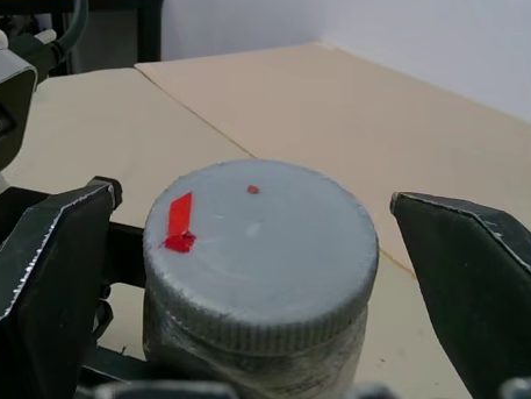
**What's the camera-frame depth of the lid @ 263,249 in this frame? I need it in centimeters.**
8.1 centimeters.

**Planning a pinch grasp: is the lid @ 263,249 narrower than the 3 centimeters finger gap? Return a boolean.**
False

